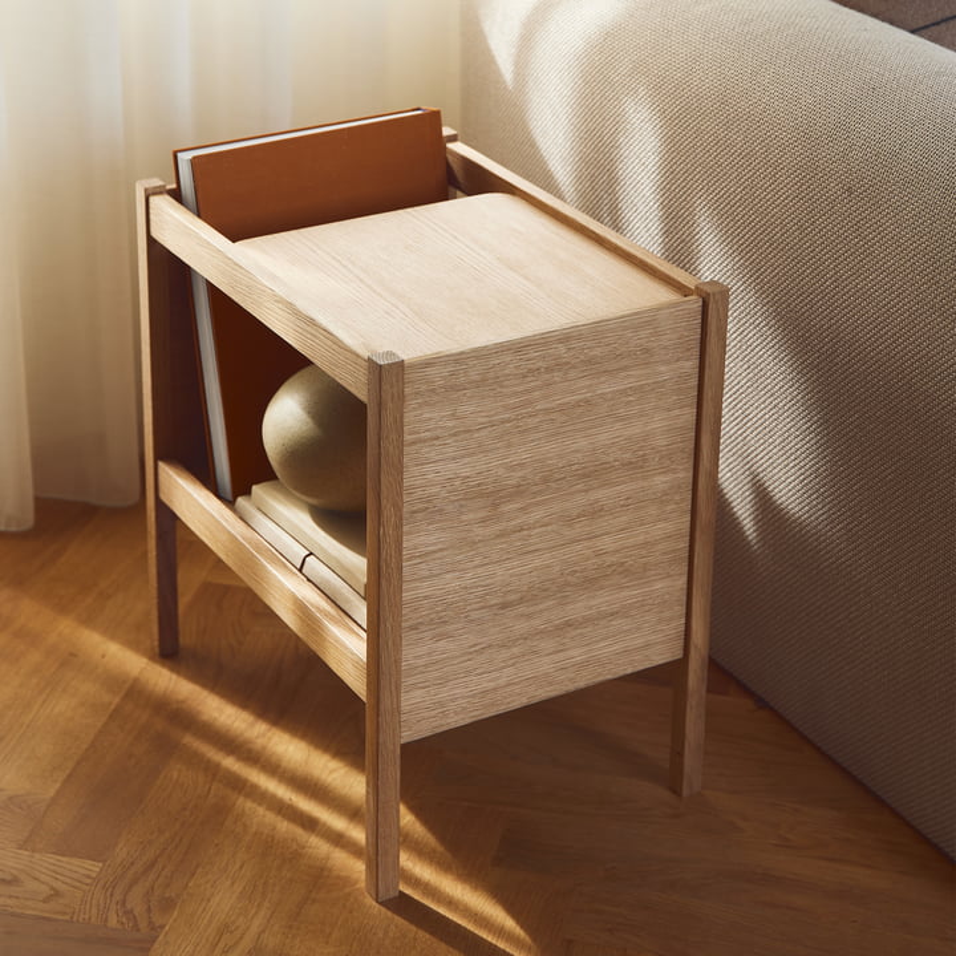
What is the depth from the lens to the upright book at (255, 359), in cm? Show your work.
Edges: (248, 137), (248, 492)
Actual span parallel to the image plane: about 31.9 cm
Span in pixels = 492 - 137 = 355 px
Focal length: about 3300 px
Depth = focal length * actual span / span in pixels = 3300 * 31.9 / 355 = 296.5 cm
